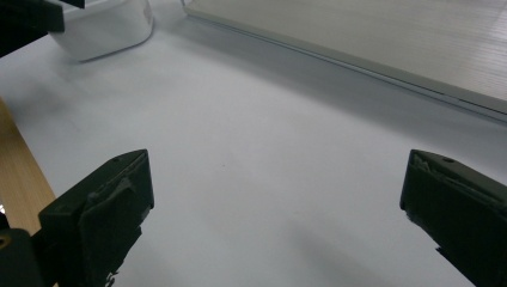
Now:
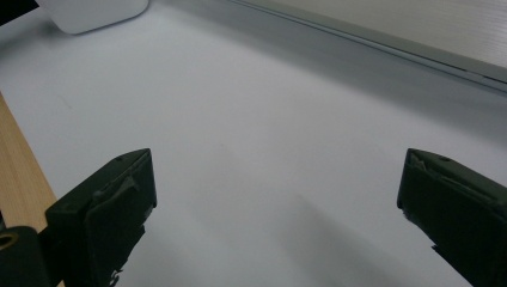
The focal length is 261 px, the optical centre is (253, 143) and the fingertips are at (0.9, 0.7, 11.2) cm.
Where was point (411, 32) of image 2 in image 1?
[395, 60]
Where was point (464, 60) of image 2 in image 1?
[441, 85]
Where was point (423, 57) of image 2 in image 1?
[407, 83]
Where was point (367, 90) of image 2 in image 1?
[357, 111]
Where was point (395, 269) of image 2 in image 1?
[393, 276]
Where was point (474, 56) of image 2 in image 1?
[449, 82]
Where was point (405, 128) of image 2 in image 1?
[391, 145]
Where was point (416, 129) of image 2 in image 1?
[402, 146]
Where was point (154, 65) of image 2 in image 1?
[159, 89]
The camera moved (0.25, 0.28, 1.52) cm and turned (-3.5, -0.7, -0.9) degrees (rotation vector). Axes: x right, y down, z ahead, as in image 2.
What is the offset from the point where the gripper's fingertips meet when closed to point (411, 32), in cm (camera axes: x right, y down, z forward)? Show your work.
Match in image 1: (395, 60)
Lens distortion: small
Corrected for the turn = (395, 60) rotated by (3.5, 0.7, 0.9) degrees = (404, 44)
Disparity in y = 44 − 32 = 12 px
Pixels from centre = 44 − 143 = -99 px
Depth = (focal length × move down − pixels from centre × move ahead) ÷ disparity = (261 × 0.28 − (-99) × 1.52) ÷ 12 = (73.08 − (-150.48)) ÷ 12 = 223.56 ÷ 12 = 18.6 cm
Right of the camera ≈ 11.5 cm
Down from the camera ≈ -8.0 cm
Offset = (right, down, depth) − fingertips = (11.5, -8.0, 18.6) − (0.9, 0.7, 11.2) = (10.6, -8.7, 7.4) cm
Would closing now pinch that exact spot? no
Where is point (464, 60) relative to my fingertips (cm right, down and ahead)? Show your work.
Match in image 1: (441, 85)
Lens distortion: small
Corrected for the turn = (441, 85) rotated by (3.5, 0.7, 0.9) degrees = (450, 70)
Disparity in x = 450 − 464 = -14 px
Pixels from centre = 450 − 253 = 197 px
Depth = (focal length × move right − pixels from centre × move ahead) ÷ disparity = (261 × 0.25 − 197 × 1.52) ÷ (-14) = (65.25 − 299.44) ÷ (-14) = -234.19 ÷ (-14) = 16.7 cm
Right of the camera ≈ 13.7 cm
Down from the camera ≈ -5.4 cm
Offset = (right, down, depth) − fingertips = (13.7, -5.4, 16.7) − (0.9, 0.7, 11.2) = (12.8, -6.1, 5.5) cm
Would closing now pinch that exact spot? no
